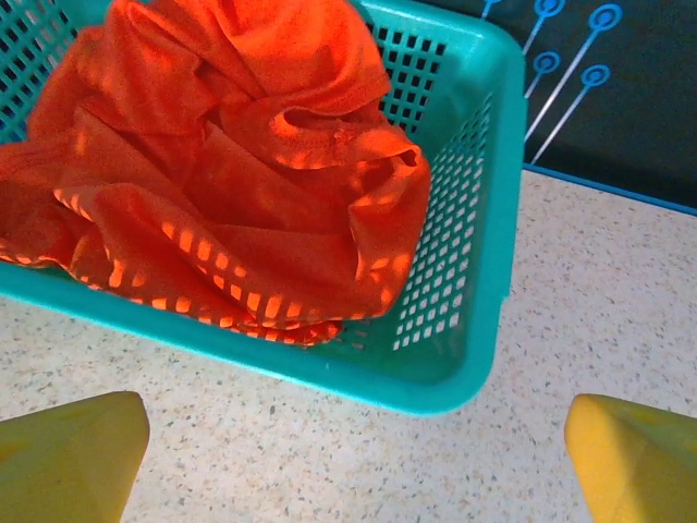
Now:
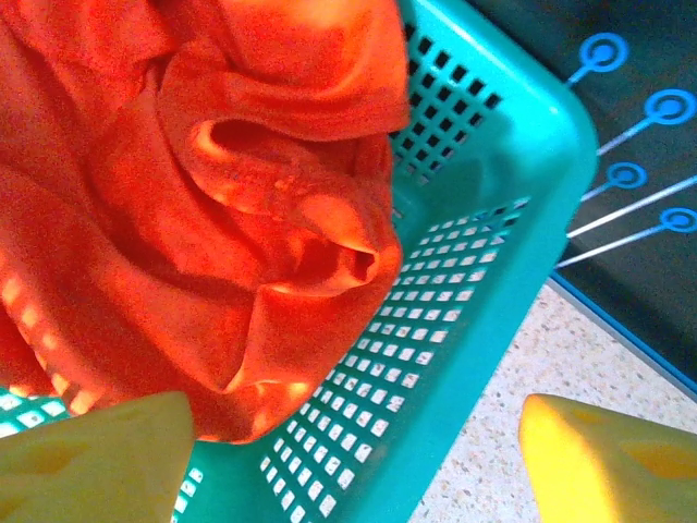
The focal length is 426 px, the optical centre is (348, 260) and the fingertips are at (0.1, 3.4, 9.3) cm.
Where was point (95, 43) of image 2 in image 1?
[166, 116]
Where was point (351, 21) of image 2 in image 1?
[332, 36]
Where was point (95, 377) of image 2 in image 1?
[275, 287]
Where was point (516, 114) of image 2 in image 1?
[459, 50]
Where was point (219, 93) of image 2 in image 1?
[267, 108]
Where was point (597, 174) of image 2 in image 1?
[528, 70]
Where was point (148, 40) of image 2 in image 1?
[200, 102]
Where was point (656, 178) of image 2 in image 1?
[565, 54]
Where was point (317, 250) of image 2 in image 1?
[373, 173]
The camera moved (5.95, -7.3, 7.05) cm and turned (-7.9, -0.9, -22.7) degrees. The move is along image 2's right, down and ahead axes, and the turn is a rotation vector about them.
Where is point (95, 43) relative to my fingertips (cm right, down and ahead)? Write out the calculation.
Match in image 1: (166, 116)
Lens distortion: small
Corrected for the turn = (166, 116) rotated by (7.9, 0.9, 22.7) degrees = (247, -14)
Shift in x = 247 - 95 = 152 px
Pixels from centre = 247 - 348 = -101 px
Depth = (focal length * move right - pixels from centre * move ahead) / shift = (426 * 5.95 - (-101) * 7.05) / 152 = (2534.7 - (-712.05)) / 152 = 3246.75 / 152 = 21.4 cm
Right of the camera ≈ -13.0 cm
Down from the camera ≈ -11.2 cm
From the fingertips = (right, down, depth) - fingertips = (-13.0, -11.2, 21.4) - (0.1, 3.4, 9.3) = (-13.1, -14.6, 12.1) cm
If I closed now, would that point be between the fingertips? no
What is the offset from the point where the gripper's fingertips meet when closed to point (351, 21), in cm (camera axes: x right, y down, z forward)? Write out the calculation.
Match in image 1: (332, 36)
Lens distortion: small
Corrected for the turn = (332, 36) rotated by (7.9, 0.9, 22.7) degrees = (445, -30)
Shift in x = 445 - 351 = 94 px
Pixels from centre = 445 - 348 = 97 px
Depth = (focal length * move right - pixels from centre * move ahead) / shift = (426 * 5.95 - 97 * 7.05) / 94 = (2534.7 - 683.85) / 94 = 1850.85 / 94 = 19.7 cm
Right of the camera ≈ 0.1 cm
Down from the camera ≈ -11.2 cm
From the fingertips = (right, down, depth) - fingertips = (0.1, -11.2, 19.7) - (0.1, 3.4, 9.3) = (0.0, -14.6, 10.4) cm
If I closed now, would that point be between the fingertips? no
